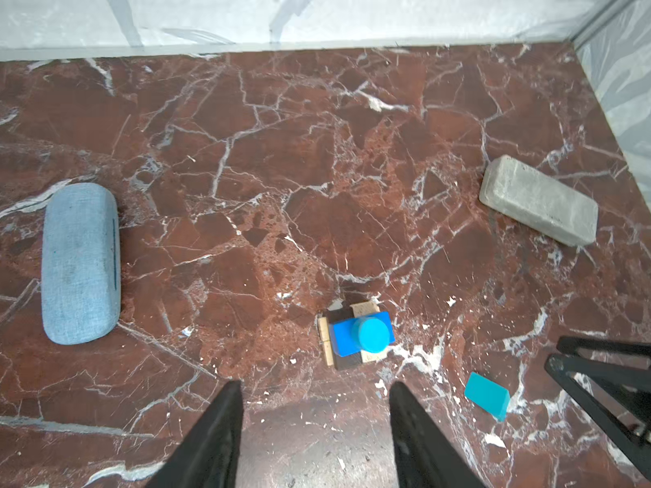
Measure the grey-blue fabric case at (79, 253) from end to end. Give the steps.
Actual span ~ 15.7 cm
Endpoints: (78, 183), (81, 342)
Span in pixels = sqrt((81 - 78)**2 + (342 - 183)**2) = 159 px
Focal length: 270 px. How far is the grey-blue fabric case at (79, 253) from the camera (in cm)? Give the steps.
Depth = focal length * actual span / span in pixels = 270 * 15.7 / 159 = 26.7 cm
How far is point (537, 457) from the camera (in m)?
0.335
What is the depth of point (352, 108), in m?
0.416
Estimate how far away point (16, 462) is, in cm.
26.1
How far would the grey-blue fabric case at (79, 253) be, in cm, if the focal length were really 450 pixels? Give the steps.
Depth = focal length * actual span / span in pixels = 450 * 15.7 / 159 = 44.4 cm
